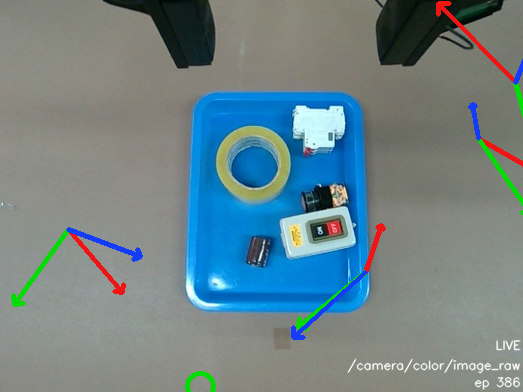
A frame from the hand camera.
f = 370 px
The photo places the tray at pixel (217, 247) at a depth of 57.5 centimetres.
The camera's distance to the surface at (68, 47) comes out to 64.0 centimetres.
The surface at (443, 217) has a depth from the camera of 57.0 centimetres.
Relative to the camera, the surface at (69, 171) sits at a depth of 60.2 centimetres.
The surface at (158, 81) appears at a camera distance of 62.4 centimetres.
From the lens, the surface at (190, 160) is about 60.0 centimetres away.
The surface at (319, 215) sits 52.8 centimetres from the camera.
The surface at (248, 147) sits 60.1 centimetres from the camera.
